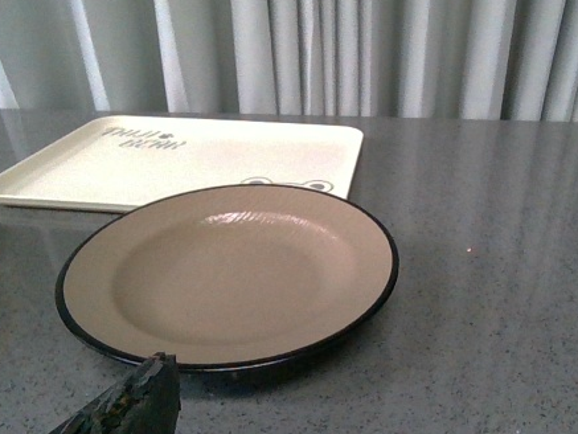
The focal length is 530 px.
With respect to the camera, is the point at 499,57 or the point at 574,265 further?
the point at 499,57

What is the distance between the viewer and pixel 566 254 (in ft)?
1.41

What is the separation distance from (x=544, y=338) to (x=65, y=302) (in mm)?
308

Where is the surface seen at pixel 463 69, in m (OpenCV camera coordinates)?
(0.260, -0.219, 0.774)

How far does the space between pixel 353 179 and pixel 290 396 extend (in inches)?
12.92

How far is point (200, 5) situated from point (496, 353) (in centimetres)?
63.4

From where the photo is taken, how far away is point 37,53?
2.784 ft

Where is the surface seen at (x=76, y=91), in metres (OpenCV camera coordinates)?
(-0.334, -0.196, 0.879)

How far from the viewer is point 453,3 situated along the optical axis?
0.73 metres

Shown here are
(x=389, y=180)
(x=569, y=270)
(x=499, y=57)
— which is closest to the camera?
(x=569, y=270)

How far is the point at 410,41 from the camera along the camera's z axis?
2.466 feet

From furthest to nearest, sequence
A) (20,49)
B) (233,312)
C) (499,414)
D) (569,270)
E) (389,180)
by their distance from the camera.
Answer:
(20,49), (389,180), (569,270), (233,312), (499,414)

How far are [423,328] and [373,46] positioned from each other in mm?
506

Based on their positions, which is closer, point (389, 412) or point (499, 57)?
point (389, 412)

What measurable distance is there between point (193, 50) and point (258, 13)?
0.11 metres

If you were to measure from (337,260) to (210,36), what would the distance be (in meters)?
0.52

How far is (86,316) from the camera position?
314mm

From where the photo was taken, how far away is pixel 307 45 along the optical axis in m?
0.76

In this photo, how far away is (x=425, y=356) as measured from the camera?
0.33 m

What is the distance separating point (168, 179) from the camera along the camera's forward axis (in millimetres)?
602

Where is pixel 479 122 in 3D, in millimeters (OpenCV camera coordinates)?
(277, -138, 752)

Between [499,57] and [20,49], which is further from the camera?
[20,49]

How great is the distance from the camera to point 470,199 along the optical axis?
535mm
